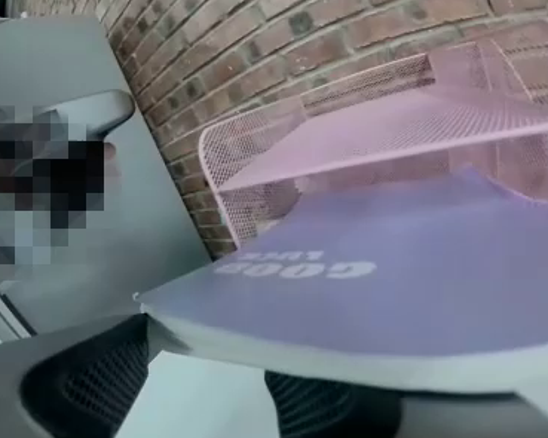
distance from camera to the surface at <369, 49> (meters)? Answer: I'd say 0.322 meters.
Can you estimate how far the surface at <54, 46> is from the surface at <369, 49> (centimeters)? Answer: Around 64.8 centimeters, point to point.
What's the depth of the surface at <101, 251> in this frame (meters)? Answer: Roughly 0.398 meters from the viewpoint.
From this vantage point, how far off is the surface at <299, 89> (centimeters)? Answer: Depth: 39.9 centimeters.
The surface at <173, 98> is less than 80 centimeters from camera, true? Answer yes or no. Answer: yes
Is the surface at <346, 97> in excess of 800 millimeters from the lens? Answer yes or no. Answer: no
